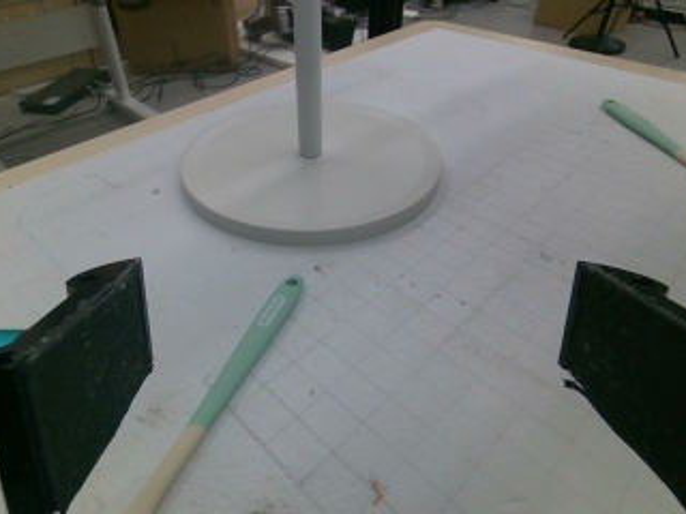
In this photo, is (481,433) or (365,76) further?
(365,76)

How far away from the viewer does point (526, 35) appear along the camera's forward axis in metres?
2.56

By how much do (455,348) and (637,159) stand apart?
0.27 m

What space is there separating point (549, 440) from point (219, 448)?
147mm

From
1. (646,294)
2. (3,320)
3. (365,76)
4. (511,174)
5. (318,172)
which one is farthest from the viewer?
(365,76)

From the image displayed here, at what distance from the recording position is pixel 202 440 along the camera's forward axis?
0.672 feet

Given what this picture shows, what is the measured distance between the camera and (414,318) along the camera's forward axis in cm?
26.4

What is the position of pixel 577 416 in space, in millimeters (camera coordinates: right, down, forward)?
(108, 74, 222)

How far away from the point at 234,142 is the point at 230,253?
13.2cm

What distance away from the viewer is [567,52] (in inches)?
24.06

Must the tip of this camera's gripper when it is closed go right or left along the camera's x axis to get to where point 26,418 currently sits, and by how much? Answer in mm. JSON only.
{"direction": "left", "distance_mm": 39}

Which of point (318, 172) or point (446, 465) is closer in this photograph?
point (446, 465)

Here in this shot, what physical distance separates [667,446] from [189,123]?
1.474 feet

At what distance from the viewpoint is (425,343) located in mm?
251

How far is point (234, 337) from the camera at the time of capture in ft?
0.82

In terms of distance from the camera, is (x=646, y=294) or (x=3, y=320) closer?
(x=646, y=294)

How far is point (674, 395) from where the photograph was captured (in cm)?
7.2

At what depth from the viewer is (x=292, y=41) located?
2.34 metres

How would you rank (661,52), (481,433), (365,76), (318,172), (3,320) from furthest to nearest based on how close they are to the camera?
(661,52) → (365,76) → (318,172) → (3,320) → (481,433)

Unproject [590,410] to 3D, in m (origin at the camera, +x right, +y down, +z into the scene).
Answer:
(0.115, 0.072, 0.225)

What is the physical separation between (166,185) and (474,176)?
0.24 m

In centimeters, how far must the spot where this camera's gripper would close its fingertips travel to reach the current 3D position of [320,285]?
16.8

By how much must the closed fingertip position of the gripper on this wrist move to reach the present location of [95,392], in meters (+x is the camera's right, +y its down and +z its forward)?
(-0.038, 0.013, -0.047)

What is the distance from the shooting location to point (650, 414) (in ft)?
0.25

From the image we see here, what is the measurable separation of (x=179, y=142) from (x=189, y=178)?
8.6cm

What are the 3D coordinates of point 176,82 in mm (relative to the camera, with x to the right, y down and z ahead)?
(-757, -795, 2057)

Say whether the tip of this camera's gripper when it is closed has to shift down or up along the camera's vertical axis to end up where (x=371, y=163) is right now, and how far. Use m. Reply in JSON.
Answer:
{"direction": "up", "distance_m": 0.080}
